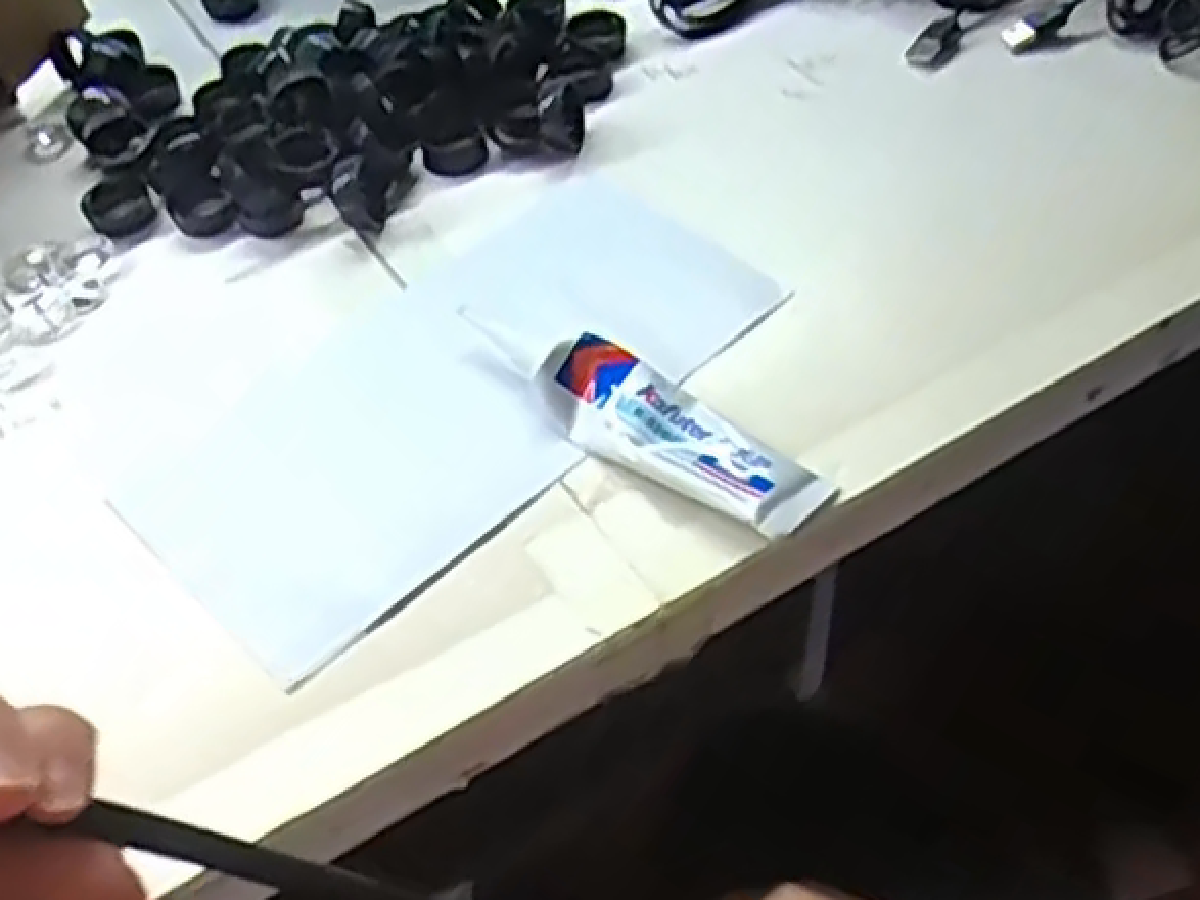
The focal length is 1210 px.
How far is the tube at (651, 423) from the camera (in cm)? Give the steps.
Edge pixels: (467, 311), (797, 530)
Real size ≈ 13.7 cm
Size in the image = √((797 - 467)² + (530 - 311)²) = 396 px
Distance = focal length · real size / size in the image = 1210 · 13.7 / 396 = 41.9 cm
